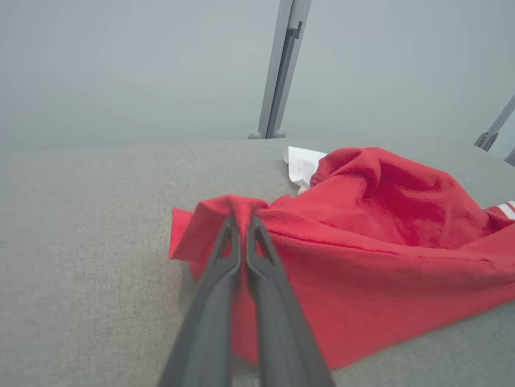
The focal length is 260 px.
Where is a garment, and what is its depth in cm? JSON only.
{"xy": [382, 208], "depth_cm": 25.5}
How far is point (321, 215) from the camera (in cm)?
19.0
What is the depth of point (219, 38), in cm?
54.4
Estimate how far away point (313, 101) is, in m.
0.72
